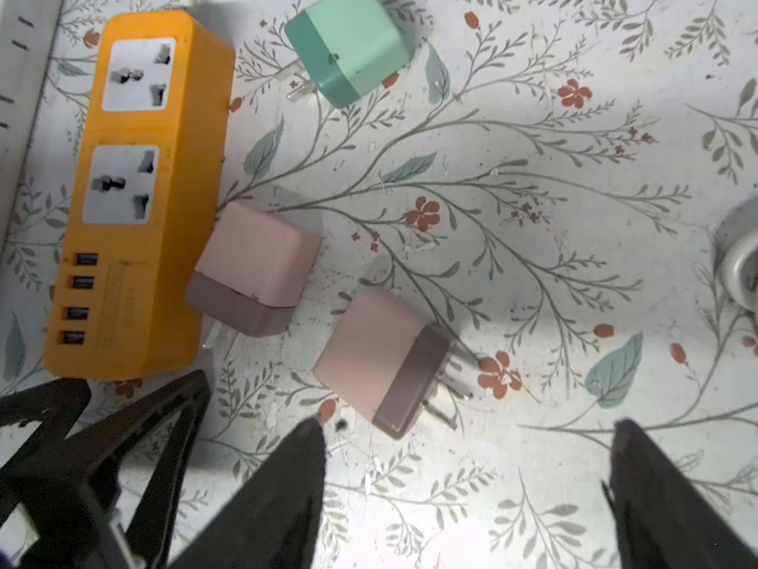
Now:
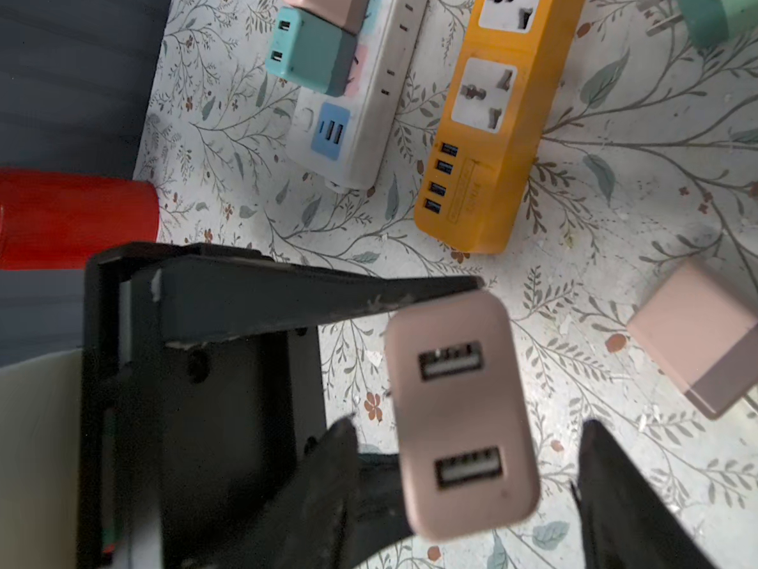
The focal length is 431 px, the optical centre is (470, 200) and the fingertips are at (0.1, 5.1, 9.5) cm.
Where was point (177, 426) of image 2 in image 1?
out of view
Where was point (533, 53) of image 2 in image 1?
[175, 128]
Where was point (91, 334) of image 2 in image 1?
out of view
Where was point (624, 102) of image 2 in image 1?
[288, 166]
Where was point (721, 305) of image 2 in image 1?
[393, 327]
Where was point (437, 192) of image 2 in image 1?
[77, 318]
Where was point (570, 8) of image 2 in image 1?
[214, 84]
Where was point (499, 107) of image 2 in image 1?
[144, 193]
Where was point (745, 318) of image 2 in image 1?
[414, 328]
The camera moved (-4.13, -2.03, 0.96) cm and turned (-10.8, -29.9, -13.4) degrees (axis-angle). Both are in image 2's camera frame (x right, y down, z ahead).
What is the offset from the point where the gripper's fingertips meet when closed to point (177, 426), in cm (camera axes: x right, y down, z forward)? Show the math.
Match in image 1: out of view, so can't triangulate
Depth ≈ 10.8 cm
Right of the camera ≈ -7.3 cm
Down from the camera ≈ 5.3 cm
From the fingertips = (right, down, depth) - fingertips = (-7.3, 5.3, 10.8) - (0.1, 5.1, 9.5) = (-7.4, 0.2, 1.3) cm
Is that point where the fingertips would close? no
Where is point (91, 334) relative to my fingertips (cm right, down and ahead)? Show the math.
Match in image 1: out of view, so can't triangulate
Depth ≈ 12.2 cm
Right of the camera ≈ -10.7 cm
Down from the camera ≈ 3.6 cm
From the fingertips = (right, down, depth) - fingertips = (-10.7, 3.6, 12.2) - (0.1, 5.1, 9.5) = (-10.8, -1.5, 2.7) cm
Is that point where the fingertips would close? no
